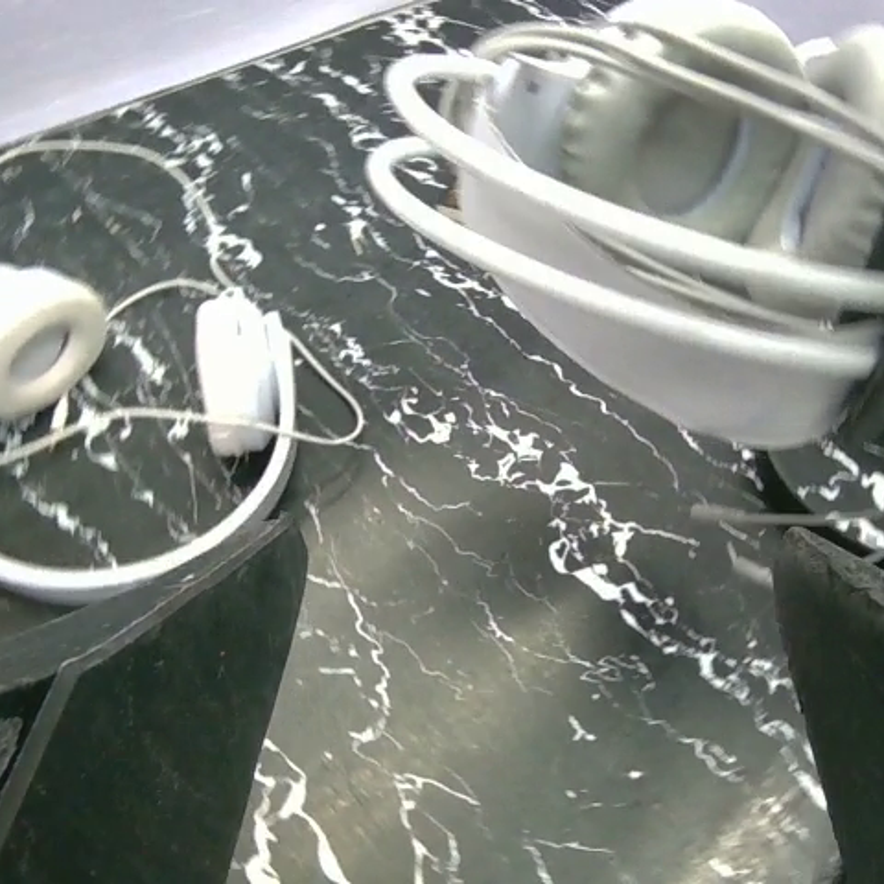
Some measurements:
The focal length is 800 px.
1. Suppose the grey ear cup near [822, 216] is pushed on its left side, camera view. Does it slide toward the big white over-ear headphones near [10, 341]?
no
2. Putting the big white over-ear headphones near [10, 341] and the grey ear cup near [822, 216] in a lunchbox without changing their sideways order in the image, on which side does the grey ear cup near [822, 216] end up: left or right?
right
